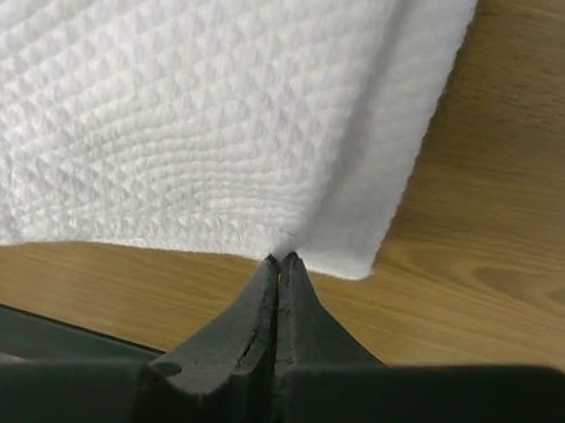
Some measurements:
<question>how far is pixel (240,191) from pixel (428,222) in real life
Report lengths in m.</question>
<answer>0.050 metres</answer>
<question>quick q: pixel (527,32) under 0.11 metres from the cam?</question>
<answer>yep</answer>
<question>Estimate the extra distance from the camera to pixel (428,222) compared with pixel (493,175). Report lengths in m.</question>
<answer>0.022 metres</answer>
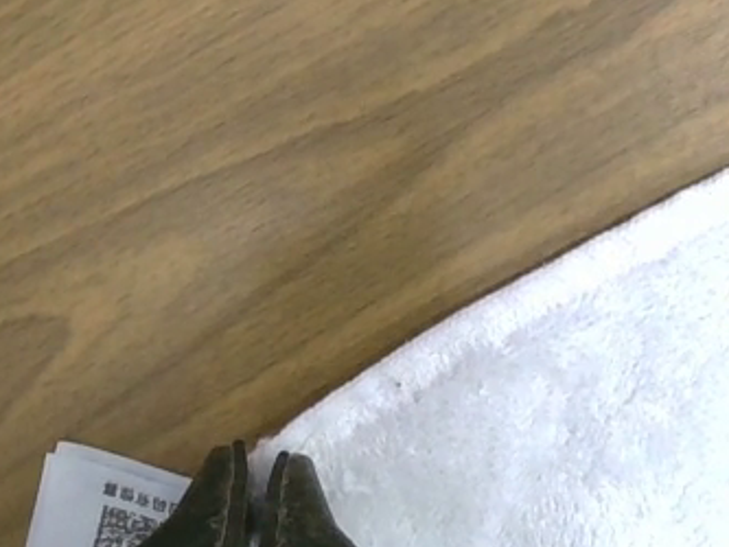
<question>how far is pixel (233,307) from pixel (600,134) in real life
Report lengths in m.</question>
<answer>0.074 metres</answer>
<question>quick q: pixel (276,303) under 0.2 metres from the cam?</question>
<answer>yep</answer>
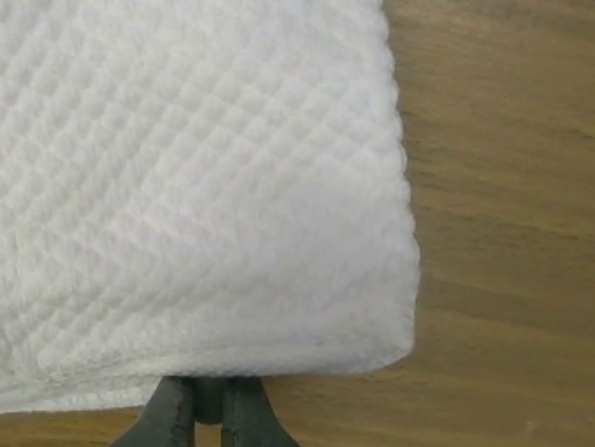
<question>how far is pixel (28,75) from pixel (284,313) in real life
Report lengths in m.</question>
<answer>0.059 metres</answer>
<question>quick q: pixel (409,333) under 0.3 metres from the cam?</question>
<answer>yep</answer>
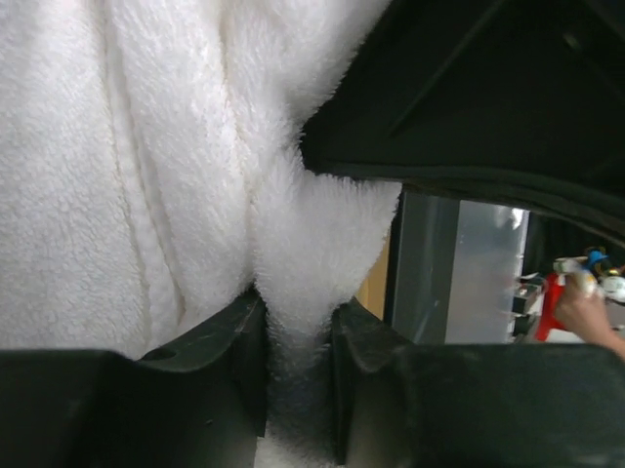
<question>how far is pixel (266,438) from pixel (467,119) in real life
Report lengths in m.</question>
<answer>0.110 metres</answer>
<question>quick q: pixel (81,39) under 0.2 metres from the cam?</question>
<answer>yep</answer>
